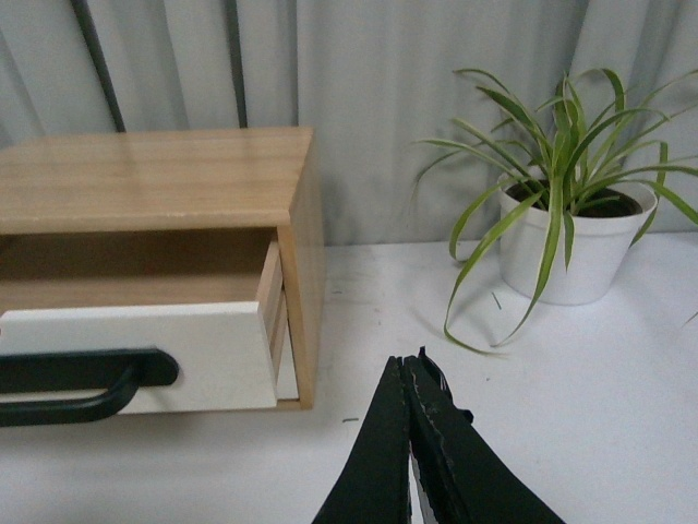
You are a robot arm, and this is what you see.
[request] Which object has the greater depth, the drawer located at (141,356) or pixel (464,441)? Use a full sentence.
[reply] Comparing the drawer located at (141,356) with pixel (464,441), the object at greater depth is the drawer located at (141,356).
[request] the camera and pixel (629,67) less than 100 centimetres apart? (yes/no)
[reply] Yes.
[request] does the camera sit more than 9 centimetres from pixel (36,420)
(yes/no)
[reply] Yes.
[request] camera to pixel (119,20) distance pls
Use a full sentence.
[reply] Measured from the camera, pixel (119,20) is 49.2 centimetres away.
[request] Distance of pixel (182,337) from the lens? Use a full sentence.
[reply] The range from the camera to pixel (182,337) is 24.1 centimetres.
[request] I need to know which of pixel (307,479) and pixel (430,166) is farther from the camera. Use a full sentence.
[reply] Comparing how far pixel (307,479) and pixel (430,166) are from the camera, the farther is pixel (430,166).
